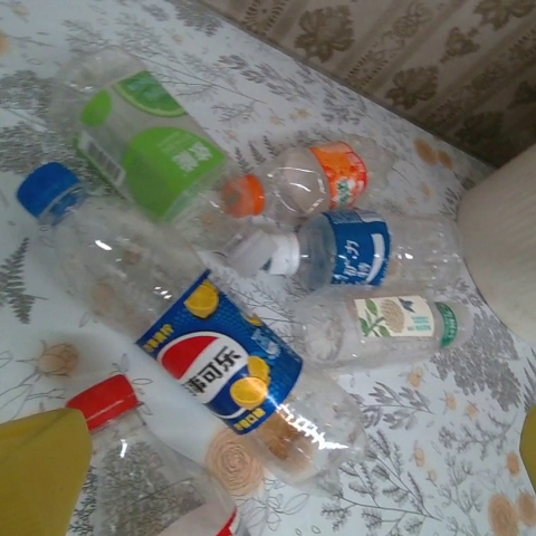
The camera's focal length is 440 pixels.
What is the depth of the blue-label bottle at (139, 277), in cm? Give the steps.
Actual span: about 22.0 cm
Edge pixels: (30, 175), (339, 465)
Span in the image = sqrt((339 - 30)^2 + (465 - 175)^2) = 424 px
Distance from the camera = focal length * actual span / span in the image = 440 * 22.0 / 424 = 22.8 cm
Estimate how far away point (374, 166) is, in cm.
36.3
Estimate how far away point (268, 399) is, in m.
0.23
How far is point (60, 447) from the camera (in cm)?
8.5
